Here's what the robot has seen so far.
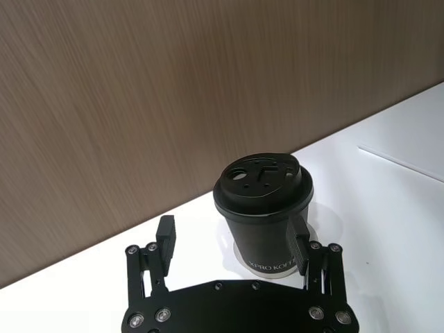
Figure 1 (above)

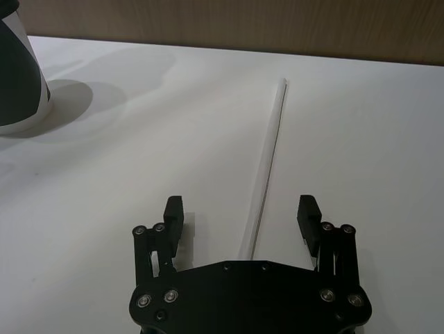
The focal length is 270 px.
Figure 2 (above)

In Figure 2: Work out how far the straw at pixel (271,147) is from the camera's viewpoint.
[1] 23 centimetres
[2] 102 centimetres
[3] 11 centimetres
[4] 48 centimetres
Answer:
1
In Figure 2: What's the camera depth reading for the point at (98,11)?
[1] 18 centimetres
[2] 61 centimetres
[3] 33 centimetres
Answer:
3
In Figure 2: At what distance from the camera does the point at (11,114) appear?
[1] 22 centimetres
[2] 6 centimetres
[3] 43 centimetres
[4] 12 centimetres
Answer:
1
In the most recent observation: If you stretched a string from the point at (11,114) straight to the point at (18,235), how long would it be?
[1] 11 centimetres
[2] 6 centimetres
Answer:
1
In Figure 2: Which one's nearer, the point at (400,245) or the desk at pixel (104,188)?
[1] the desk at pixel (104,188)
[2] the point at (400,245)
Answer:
2
